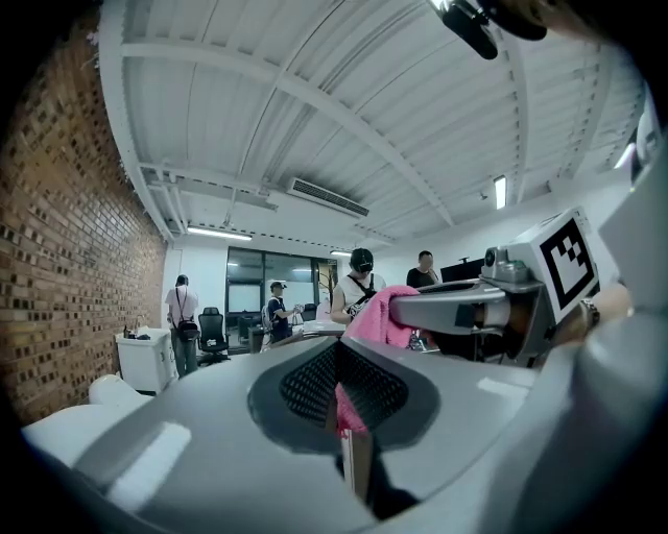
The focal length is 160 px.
**Point x=246, y=359: less than 1.2 inches from camera? (Y/N)**
N.

**Distance of point x=281, y=365 from the lens? I need it in inches.**
2.5 inches.

**How far from point x=281, y=365 is point x=359, y=352? I need it in inches.**
1.7 inches.

**For this image, determine the depth of point x=359, y=352. I need it in inches.**
3.3 inches.

**If you measured straight from point x=261, y=362 to point x=246, y=359 with a ruler, what would you get? I need it in inches.**
0.4 inches.

**Point x=304, y=378 from point x=326, y=389, distance? I need it in inches.**
1.2 inches.

**How far is point x=304, y=378 from me, looking through this camera? I need it in inches.**
2.7 inches.

**How far into the scene is point x=261, y=362, counting from the camera? I need it in inches.**
2.6 inches.

